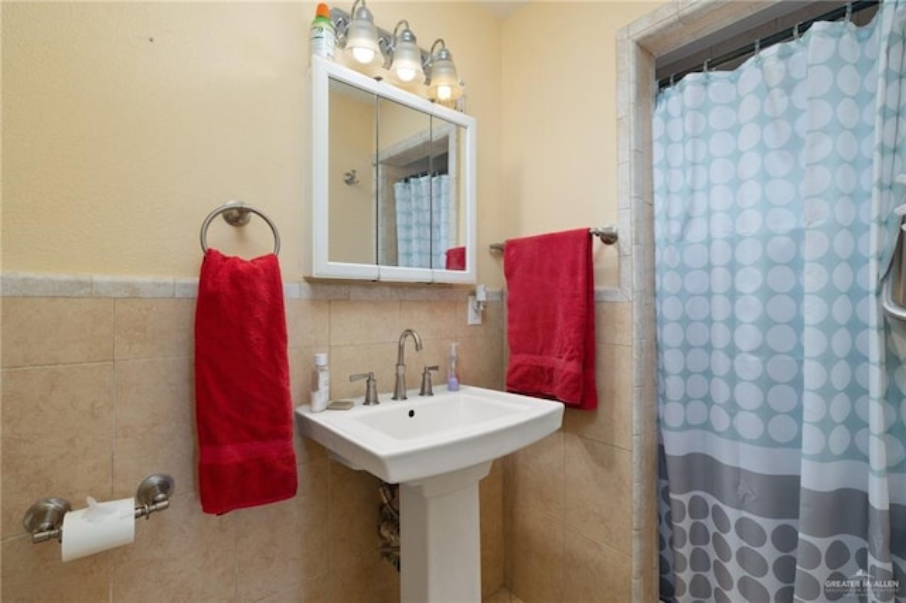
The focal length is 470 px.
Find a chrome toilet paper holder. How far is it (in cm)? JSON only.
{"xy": [58, 507], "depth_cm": 73.2}
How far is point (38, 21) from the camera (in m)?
0.738
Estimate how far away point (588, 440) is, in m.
1.181
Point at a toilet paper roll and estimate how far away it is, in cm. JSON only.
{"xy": [98, 528], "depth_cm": 69.7}
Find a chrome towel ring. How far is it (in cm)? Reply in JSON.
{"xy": [237, 220], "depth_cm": 90.2}
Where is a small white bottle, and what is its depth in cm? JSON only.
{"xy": [320, 384], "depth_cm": 95.4}
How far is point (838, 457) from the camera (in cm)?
91.6
